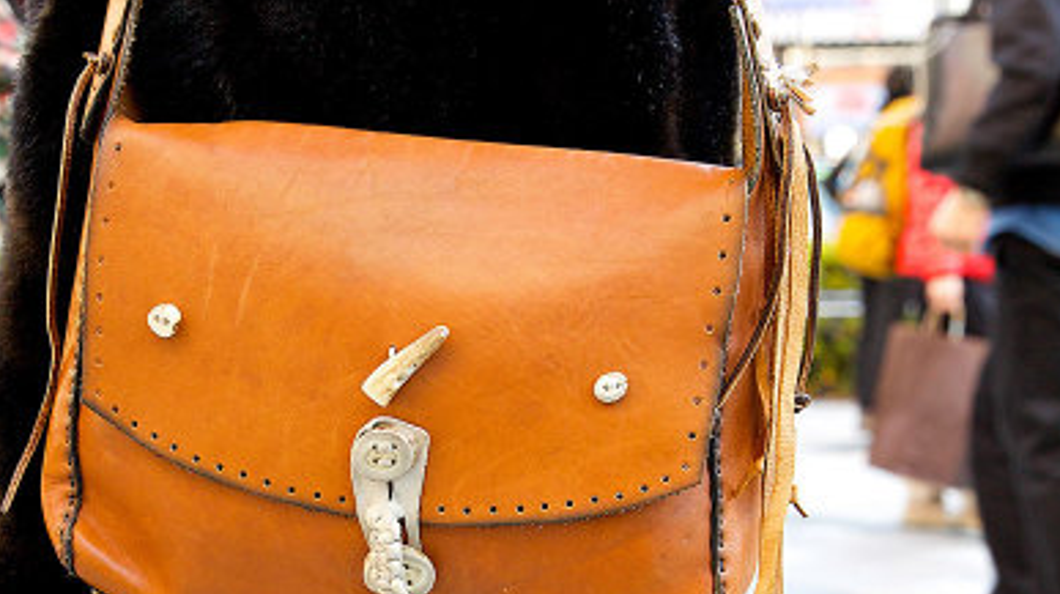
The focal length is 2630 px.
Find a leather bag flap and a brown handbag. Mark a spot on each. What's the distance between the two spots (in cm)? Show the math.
Leather bag flap: pixel (393, 264), depth ≈ 125.9 cm
Brown handbag: pixel (513, 392), depth ≈ 126.4 cm
Gap in the image plane ≈ 8.4 cm
Depth gap = 126.4 - 125.9 = 0.5 cm
Distance = sqrt(gap in the image plane^2 + depth gap^2) = sqrt(8.4^2 + 0.5^2) = 8.4 cm
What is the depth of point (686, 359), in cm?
126.3
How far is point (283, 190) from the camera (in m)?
1.273
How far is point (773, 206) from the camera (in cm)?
132.8
